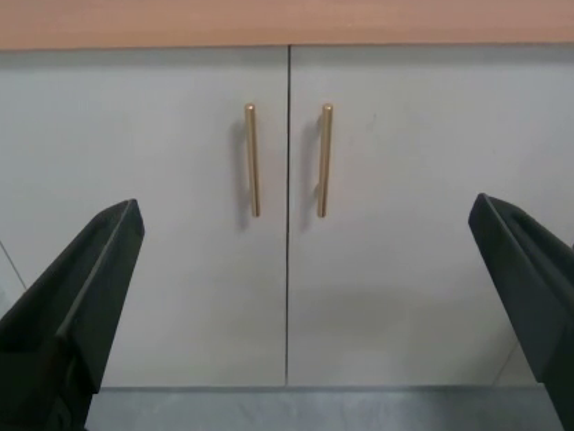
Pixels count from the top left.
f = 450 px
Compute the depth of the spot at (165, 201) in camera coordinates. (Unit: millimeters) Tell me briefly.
The z-distance from the camera to the spot at (165, 201) is 557 millimeters.
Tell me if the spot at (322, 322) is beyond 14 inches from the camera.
yes
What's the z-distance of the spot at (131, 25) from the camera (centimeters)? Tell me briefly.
From the viewpoint of this photo, the spot at (131, 25) is 43.4 centimeters away.
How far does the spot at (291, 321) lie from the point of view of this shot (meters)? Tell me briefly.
The spot at (291, 321) appears at a camera distance of 0.732 meters.
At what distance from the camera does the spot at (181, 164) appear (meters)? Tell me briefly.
In camera coordinates, the spot at (181, 164) has a depth of 0.523 meters.
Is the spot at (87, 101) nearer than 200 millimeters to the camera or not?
no
